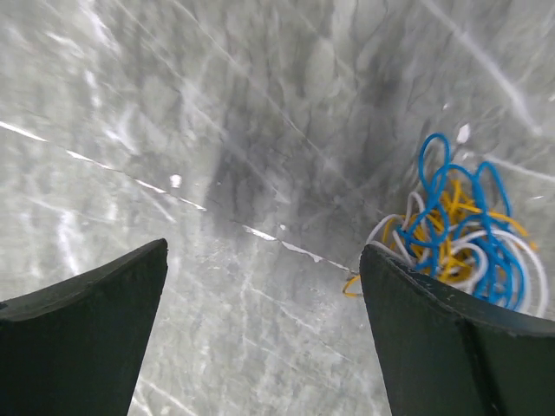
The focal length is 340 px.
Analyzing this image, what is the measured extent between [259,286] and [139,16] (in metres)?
0.148

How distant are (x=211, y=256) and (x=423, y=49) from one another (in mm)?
146

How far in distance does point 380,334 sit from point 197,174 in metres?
0.115

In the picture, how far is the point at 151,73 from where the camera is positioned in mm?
165

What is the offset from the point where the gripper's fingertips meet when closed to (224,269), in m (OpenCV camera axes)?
(-0.023, 0.016, 0.041)

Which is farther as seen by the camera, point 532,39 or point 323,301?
point 323,301

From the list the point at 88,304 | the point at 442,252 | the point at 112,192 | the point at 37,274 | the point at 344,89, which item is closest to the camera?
the point at 88,304

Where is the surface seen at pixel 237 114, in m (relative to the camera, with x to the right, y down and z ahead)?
(-0.019, -0.047, 0.165)

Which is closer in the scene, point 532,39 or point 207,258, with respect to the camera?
point 532,39

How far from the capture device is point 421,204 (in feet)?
0.525

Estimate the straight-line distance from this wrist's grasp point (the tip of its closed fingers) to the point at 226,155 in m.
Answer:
0.054

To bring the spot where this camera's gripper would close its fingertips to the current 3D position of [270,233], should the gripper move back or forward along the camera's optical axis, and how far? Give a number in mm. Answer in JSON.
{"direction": "forward", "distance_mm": 31}

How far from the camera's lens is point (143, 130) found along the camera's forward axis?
0.173 m

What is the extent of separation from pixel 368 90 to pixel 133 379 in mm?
151

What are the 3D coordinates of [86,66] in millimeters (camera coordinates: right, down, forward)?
(-95, -72, 167)

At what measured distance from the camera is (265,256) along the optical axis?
0.606ft

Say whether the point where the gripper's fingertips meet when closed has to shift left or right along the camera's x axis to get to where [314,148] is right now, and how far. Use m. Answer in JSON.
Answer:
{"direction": "right", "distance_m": 0.024}

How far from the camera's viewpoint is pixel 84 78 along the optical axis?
169 mm

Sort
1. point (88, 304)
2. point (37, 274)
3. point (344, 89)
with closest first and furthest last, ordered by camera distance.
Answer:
1. point (88, 304)
2. point (344, 89)
3. point (37, 274)

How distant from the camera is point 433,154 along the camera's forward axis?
16.0cm

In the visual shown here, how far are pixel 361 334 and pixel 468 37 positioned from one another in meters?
0.156

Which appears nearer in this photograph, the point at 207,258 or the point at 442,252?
the point at 442,252

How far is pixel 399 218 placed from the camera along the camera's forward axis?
0.169 metres

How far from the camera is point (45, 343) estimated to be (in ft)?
0.234

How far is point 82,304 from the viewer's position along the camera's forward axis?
0.278 feet

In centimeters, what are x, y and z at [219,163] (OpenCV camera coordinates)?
(-2.9, -2.4, 17.3)

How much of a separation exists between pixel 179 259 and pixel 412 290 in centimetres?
13.5
